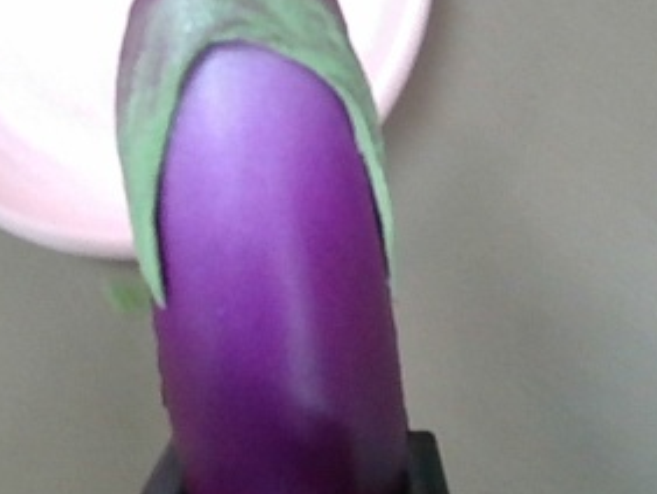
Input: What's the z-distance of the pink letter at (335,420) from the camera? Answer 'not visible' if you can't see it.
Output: not visible
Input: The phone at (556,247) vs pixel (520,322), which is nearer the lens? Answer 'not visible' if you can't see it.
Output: not visible
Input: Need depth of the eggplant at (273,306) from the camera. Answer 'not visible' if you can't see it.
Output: roughly 12.1 centimetres
